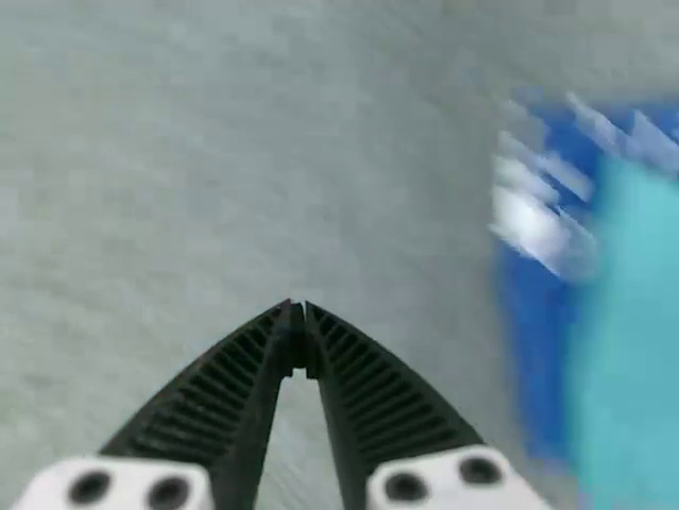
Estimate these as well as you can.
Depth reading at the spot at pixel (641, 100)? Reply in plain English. The picture puts the spot at pixel (641, 100) at a depth of 0.232 metres.
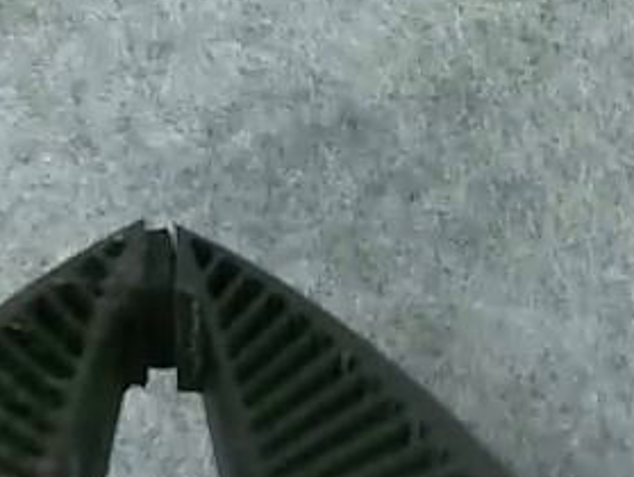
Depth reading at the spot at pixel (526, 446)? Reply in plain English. The picture puts the spot at pixel (526, 446) at a depth of 0.133 metres.
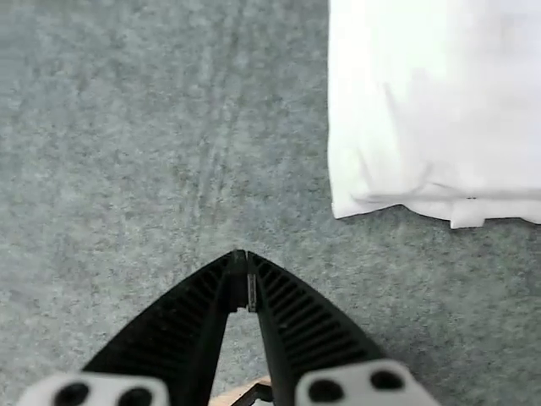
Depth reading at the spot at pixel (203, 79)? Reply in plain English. The picture puts the spot at pixel (203, 79) at a depth of 0.181 metres.
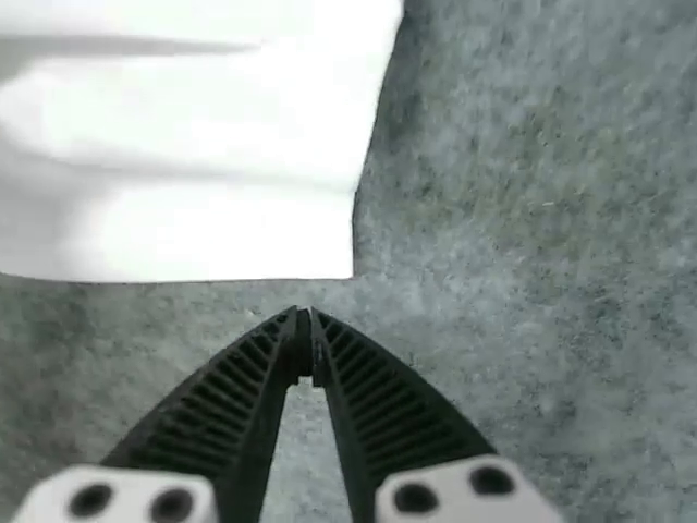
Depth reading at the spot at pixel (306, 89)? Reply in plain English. The picture puts the spot at pixel (306, 89) at a depth of 0.135 metres.
